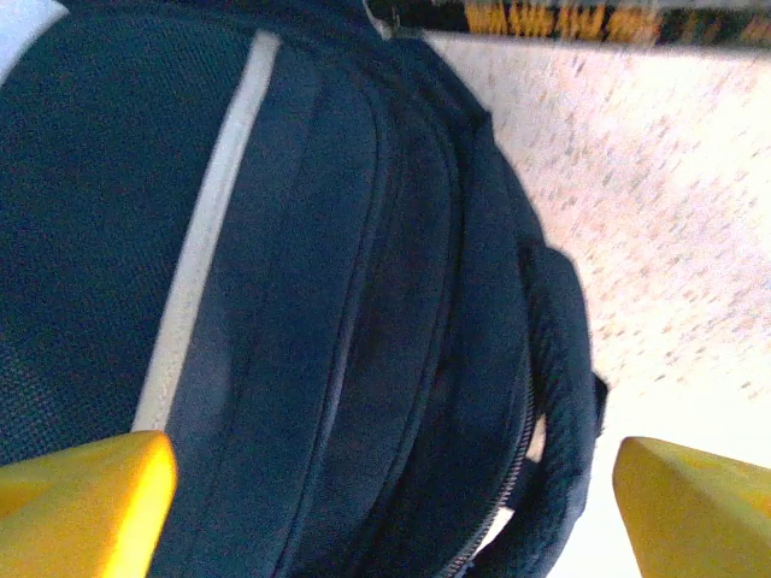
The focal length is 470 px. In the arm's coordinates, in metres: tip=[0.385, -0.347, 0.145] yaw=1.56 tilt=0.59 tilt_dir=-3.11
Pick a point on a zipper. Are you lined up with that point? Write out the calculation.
Zipper: at (499, 502)
Where the gripper would land: (398, 417)
Offset right in the image ≈ 0.031 m
Offset up in the image ≈ -0.026 m
Image right, in the arm's axes = (cos(yaw), sin(yaw)) = (cos(1.56), sin(1.56)) = (0.011, 1.000)
Image up, in the arm's axes = (-sin(yaw), cos(yaw)) = (-1.000, 0.011)
Move = offset right * image right + offset up * image up = 0.031 * (0.011, 1.000) + (-0.026) * (-1.000, 0.011) = (0.026, 0.031) m
Goal = tip + move = (0.385, -0.347) + (0.026, 0.031) = (0.411, -0.316) m
Distance to move = sqrt(0.026^2 + 0.031^2) = 0.040 m
Lined up (within 0.02 m)? 0.040 >= 0.02, so no
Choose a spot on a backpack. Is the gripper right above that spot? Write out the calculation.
Backpack: at (277, 259)
Where the gripper would land: (398, 417)
Offset right in the image ≈ -0.040 m
Offset up in the image ≈ 0.051 m
Image right, in the arm's axes = (cos(yaw), sin(yaw)) = (cos(1.56), sin(1.56)) = (0.011, 1.000)
Image up, in the arm's axes = (-sin(yaw), cos(yaw)) = (-1.000, 0.011)
Move = offset right * image right + offset up * image up = -0.040 * (0.011, 1.000) + 0.051 * (-1.000, 0.011) = (-0.051, -0.039) m
Goal = tip + move = (0.385, -0.347) + (-0.051, -0.039) = (0.334, -0.386) m
Distance to move = sqrt((-0.051)^2 + (-0.039)^2) = 0.064 m
Lined up (within 0.02 m)? 0.064 >= 0.02, so no
